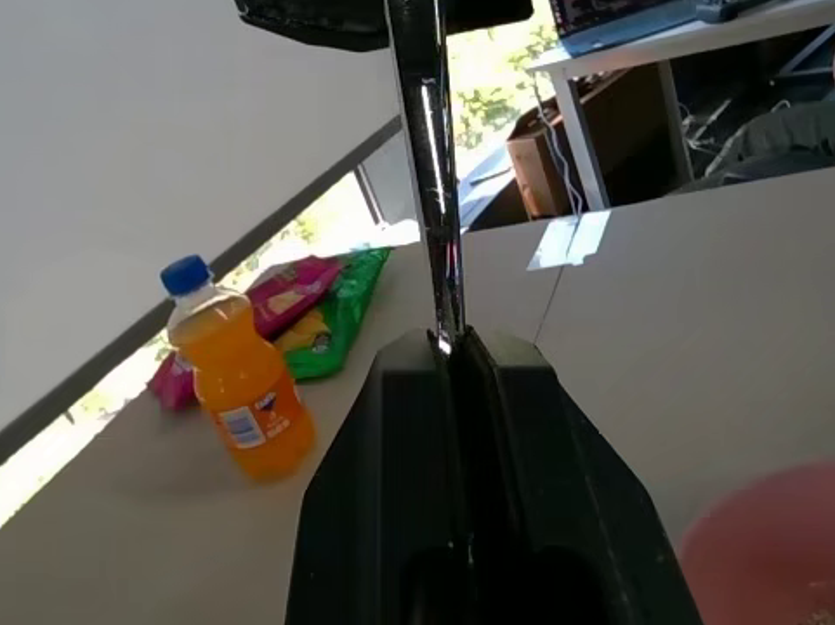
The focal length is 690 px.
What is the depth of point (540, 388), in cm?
7.3
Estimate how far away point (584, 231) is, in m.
0.641
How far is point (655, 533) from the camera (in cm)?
6.2
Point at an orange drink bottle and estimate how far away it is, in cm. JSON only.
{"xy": [238, 393], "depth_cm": 45.7}
